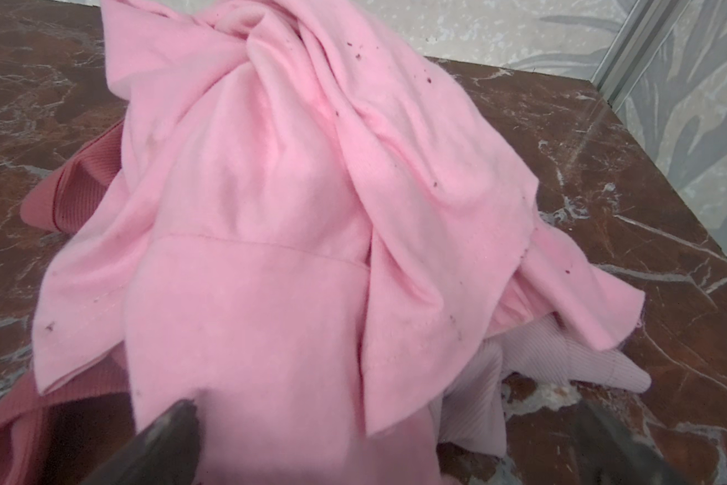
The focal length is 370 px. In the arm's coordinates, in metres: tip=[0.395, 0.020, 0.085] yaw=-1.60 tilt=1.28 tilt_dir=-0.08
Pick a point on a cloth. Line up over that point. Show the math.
Cloth: pixel (314, 239)
Spot straight below the gripper: (367, 439)
Gap right in the picture ≈ -0.021 m
Gap up in the picture ≈ 0.048 m
Picture right, in the arm's axes = (cos(yaw), sin(yaw)) = (cos(-1.60), sin(-1.60)) = (-0.029, -1.000)
Picture up, in the arm's axes = (-sin(yaw), cos(yaw)) = (1.000, -0.029)
Move = gap right × picture right + gap up × picture up = -0.021 × (-0.029, -1.000) + 0.048 × (1.000, -0.029) = (0.049, 0.020) m
Target = tip + move = (0.395, 0.020) + (0.049, 0.020) = (0.444, 0.040) m
Distance to move = √(0.049² + 0.020²) = 0.053 m
Lined up already (within 0.02 m)? 0.053 ≥ 0.02, so no
